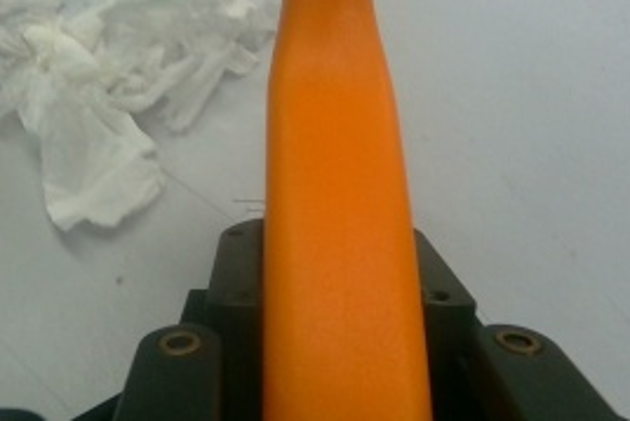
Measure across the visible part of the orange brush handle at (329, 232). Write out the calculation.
Real size ≈ 2.3 cm
Opposite edges: (266, 232), (412, 232)
Size in the image = 412 − 266 = 146 px
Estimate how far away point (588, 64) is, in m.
0.242
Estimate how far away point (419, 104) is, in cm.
23.4
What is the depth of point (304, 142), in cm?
8.7
